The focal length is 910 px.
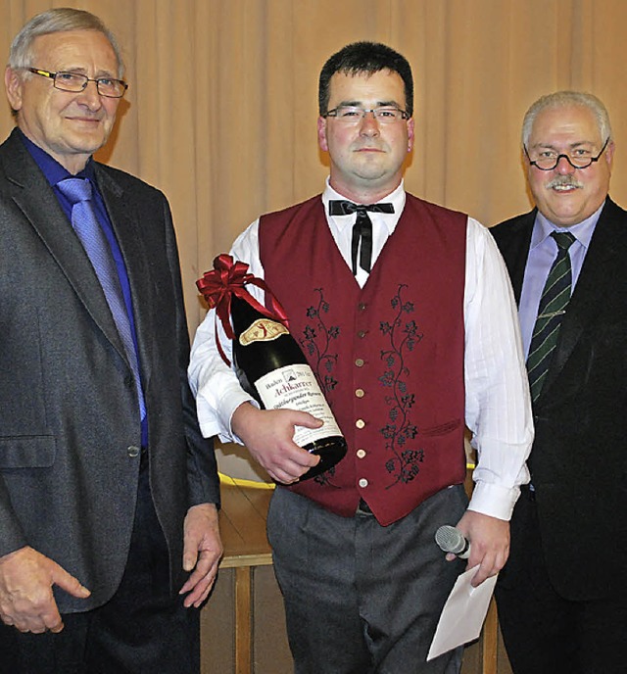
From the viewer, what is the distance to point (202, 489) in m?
1.60

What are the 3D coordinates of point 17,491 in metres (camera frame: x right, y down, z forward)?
(-0.44, 0.23, 1.35)

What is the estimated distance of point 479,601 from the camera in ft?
4.88

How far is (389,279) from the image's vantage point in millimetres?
1497

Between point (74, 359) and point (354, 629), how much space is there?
629 millimetres

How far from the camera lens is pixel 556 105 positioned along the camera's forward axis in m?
1.76

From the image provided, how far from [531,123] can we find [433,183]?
1.13m

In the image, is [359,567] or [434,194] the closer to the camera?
[359,567]

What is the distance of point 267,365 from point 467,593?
0.49 meters

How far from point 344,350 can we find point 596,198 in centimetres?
63

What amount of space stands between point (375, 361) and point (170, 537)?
44 centimetres

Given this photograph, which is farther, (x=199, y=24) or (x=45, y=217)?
(x=199, y=24)

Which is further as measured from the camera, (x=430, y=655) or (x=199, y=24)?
(x=199, y=24)

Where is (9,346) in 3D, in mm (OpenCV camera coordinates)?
(-448, 14, 1341)

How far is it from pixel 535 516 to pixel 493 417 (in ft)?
0.99

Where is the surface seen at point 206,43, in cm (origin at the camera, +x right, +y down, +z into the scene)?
(-31, -84, 262)

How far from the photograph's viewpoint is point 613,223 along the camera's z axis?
174cm

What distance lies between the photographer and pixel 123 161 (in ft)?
8.64

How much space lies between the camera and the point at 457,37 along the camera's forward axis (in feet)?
9.42

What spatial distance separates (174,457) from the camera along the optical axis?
1511mm

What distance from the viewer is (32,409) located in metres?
1.35
